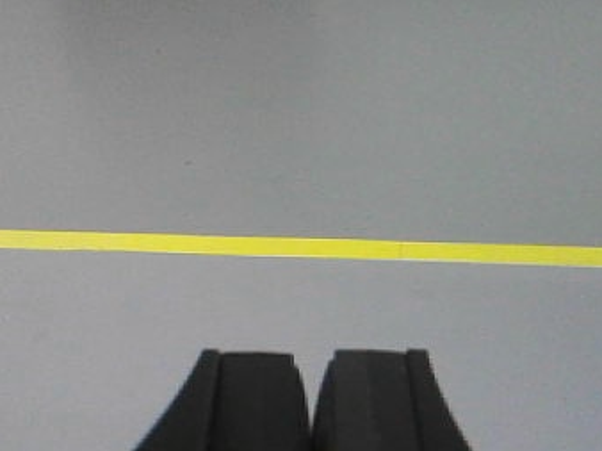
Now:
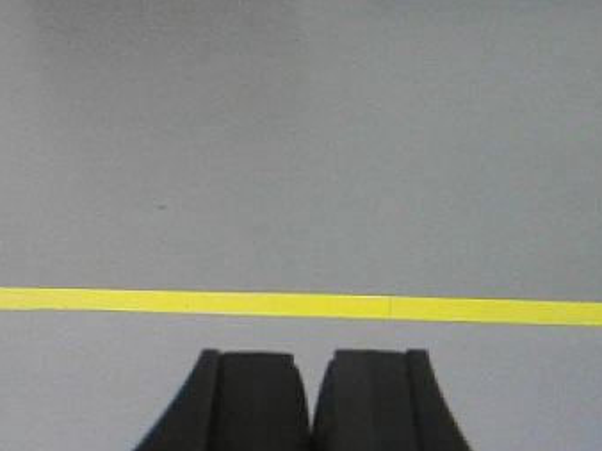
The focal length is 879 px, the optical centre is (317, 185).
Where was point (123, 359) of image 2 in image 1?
[155, 292]
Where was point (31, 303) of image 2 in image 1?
[69, 245]
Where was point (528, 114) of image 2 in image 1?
[533, 82]
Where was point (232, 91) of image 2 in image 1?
[252, 61]
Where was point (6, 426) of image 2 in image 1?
[49, 348]
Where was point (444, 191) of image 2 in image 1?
[452, 150]
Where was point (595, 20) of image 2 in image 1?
out of view
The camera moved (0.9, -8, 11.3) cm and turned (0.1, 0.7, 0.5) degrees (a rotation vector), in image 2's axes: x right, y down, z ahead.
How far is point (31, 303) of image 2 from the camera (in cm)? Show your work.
In image 1: (69, 245)
Lens distortion: small
With the camera's turn undone = (69, 245) rotated by (-0.1, -0.7, -0.5) degrees = (58, 249)
Parallax in y = 249 - 303 = -54 px
Pixels from centre = 249 - 185 = 64 px
Depth = (focal length * move down - pixels from centre * move ahead) / parallax = (879 * (-8) - 64 * 11.3) / (-54) = (-7032 - 723.2) / (-54) = -7755.2 / (-54) = 143.6 cm
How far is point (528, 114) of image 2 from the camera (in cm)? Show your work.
In image 1: (533, 82)
Lens distortion: small
With the camera's turn undone = (533, 82) rotated by (-0.1, -0.7, -0.5) degrees = (521, 82)
Parallax in y = 82 - 114 = -32 px
Pixels from centre = 82 - 185 = -103 px
Depth = (focal length * move down - pixels from centre * move ahead) / parallax = (879 * (-8) - (-103) * 11.3) / (-32) = (-7032 - (-1163.9)) / (-32) = -5868.1 / (-32) = 183.4 cm
